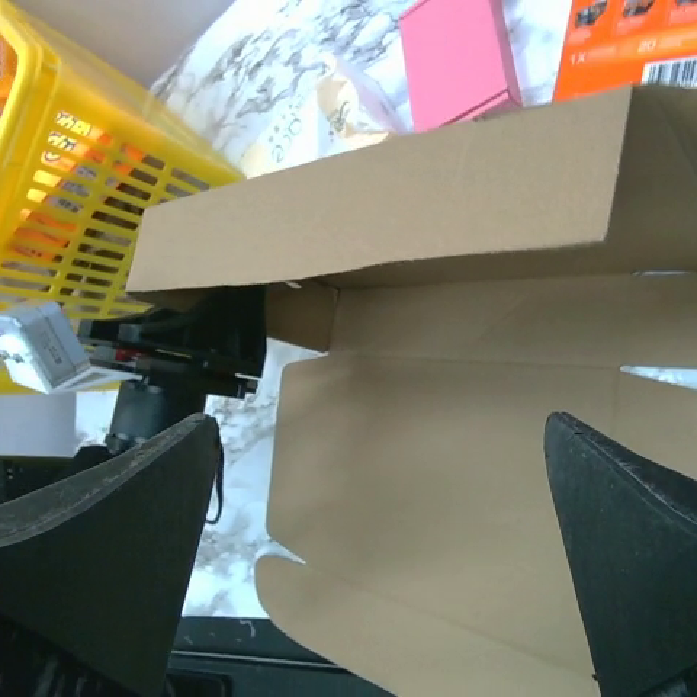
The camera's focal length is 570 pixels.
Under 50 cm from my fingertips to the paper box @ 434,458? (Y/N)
Y
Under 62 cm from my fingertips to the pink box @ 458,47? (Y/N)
Y
